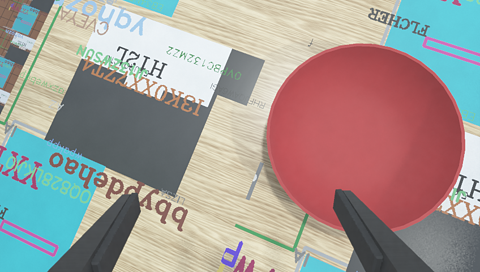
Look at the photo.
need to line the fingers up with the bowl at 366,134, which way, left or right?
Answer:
Easy: right.
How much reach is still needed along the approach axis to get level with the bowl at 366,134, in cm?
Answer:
Close to 19.3 cm.
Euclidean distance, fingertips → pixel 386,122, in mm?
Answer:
260 mm in a straight line.
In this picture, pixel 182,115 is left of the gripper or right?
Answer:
Confirmed: left.
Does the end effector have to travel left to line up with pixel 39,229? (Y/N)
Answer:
Y
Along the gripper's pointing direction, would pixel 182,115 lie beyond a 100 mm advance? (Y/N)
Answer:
Y
